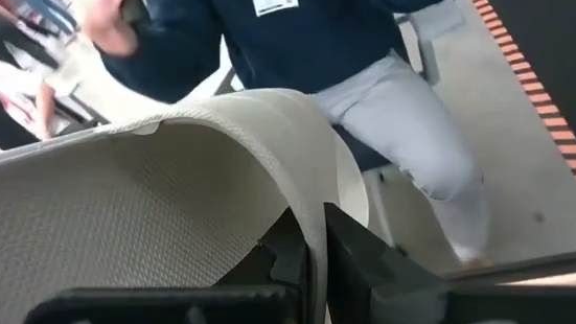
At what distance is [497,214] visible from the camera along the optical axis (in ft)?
3.920

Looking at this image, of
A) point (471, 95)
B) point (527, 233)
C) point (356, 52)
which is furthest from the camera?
point (471, 95)

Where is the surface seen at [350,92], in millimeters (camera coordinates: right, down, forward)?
(143, -160, 778)

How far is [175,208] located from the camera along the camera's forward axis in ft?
0.435

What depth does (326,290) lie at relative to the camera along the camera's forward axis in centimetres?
8.5

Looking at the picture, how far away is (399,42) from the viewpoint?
31.09 inches

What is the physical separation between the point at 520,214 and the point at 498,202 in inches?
3.03

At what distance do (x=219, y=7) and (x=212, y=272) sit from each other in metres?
0.689

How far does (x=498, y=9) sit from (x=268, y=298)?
6.910 feet

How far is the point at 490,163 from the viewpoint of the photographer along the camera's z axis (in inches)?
51.40

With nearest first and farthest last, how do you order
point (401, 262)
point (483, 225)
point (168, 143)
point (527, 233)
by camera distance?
point (401, 262)
point (168, 143)
point (483, 225)
point (527, 233)

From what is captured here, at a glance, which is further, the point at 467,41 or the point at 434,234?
the point at 467,41

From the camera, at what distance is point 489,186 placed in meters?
1.261

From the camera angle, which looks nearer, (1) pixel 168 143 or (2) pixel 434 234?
(1) pixel 168 143

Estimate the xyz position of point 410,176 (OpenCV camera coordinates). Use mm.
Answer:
(266, 31, 745)

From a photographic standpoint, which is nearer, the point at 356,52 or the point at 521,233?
the point at 356,52

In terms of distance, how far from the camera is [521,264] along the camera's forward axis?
382 mm

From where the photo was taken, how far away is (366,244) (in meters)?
0.076

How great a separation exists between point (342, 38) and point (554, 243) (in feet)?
3.134

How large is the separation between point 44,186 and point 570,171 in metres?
1.492

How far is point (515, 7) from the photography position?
1.646 m

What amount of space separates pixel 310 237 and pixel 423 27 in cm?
81.0

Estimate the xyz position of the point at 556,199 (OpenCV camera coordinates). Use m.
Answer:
(0.895, 0.124, 1.141)
